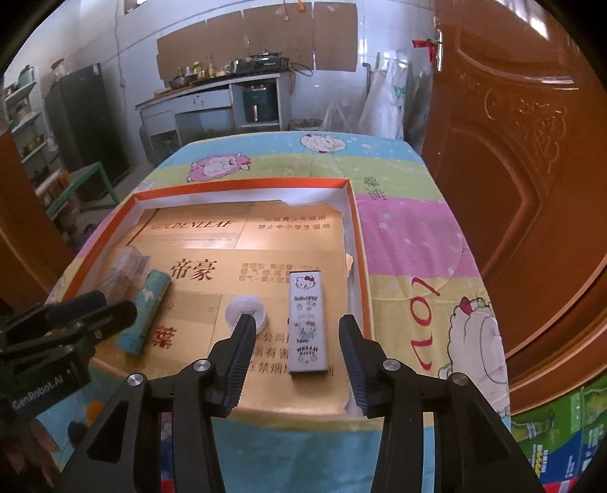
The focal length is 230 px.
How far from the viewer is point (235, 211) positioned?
0.26 metres

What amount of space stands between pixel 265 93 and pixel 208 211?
1.50 meters

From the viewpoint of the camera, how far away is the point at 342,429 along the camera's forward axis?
118 millimetres

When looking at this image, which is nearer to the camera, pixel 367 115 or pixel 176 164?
pixel 176 164

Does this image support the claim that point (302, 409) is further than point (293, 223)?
No

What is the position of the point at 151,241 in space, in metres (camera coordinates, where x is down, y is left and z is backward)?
(-0.021, 0.173, -0.235)

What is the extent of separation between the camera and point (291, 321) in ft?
0.52

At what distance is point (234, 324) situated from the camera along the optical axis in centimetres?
16.0

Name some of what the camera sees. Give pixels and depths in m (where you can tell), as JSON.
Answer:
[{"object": "kitchen counter", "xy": [212, 94], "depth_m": 1.217}, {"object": "brown wooden door", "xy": [524, 170]}, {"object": "cartoon tablecloth", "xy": [409, 243], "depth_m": 0.224}, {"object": "white round cap", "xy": [244, 311]}, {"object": "Hello Kitty lighter", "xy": [307, 319], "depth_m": 0.158}]

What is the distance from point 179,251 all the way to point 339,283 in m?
0.16

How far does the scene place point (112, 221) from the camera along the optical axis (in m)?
0.23

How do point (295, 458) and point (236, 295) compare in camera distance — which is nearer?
point (295, 458)

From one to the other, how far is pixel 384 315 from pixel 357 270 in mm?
42

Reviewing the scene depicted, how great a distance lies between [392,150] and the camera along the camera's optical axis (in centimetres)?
39.4

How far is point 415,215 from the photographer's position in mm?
256

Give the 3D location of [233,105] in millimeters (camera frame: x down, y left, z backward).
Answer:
(-1048, 448, -1301)

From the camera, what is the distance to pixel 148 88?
1.51 meters

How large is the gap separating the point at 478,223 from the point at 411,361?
0.55 metres
